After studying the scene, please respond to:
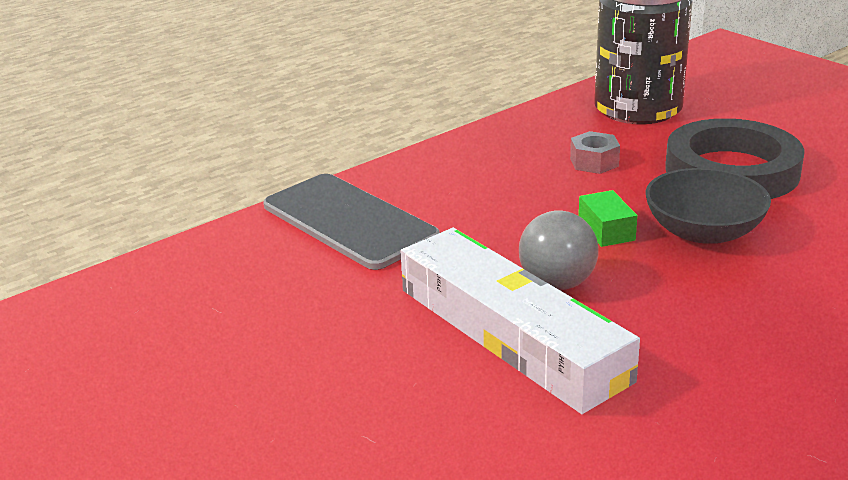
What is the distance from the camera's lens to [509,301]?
70.3cm

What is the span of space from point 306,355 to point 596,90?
1.483ft

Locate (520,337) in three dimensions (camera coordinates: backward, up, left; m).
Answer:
(-0.682, -0.062, -0.061)

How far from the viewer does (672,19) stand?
0.962 meters

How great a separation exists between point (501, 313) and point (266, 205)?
27.9cm

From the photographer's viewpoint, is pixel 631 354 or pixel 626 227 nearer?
pixel 631 354

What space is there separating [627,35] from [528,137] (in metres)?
0.127

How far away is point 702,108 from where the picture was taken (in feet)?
3.419

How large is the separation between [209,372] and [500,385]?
0.626 feet

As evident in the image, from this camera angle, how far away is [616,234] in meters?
0.825

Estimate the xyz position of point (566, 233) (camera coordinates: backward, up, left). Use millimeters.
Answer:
(-745, 4, -98)

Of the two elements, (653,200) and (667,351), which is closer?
(667,351)

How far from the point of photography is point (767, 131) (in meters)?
0.937

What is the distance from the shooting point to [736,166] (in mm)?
882

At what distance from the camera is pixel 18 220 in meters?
2.319

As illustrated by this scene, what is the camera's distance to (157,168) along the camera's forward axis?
2512mm

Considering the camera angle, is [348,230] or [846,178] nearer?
[348,230]
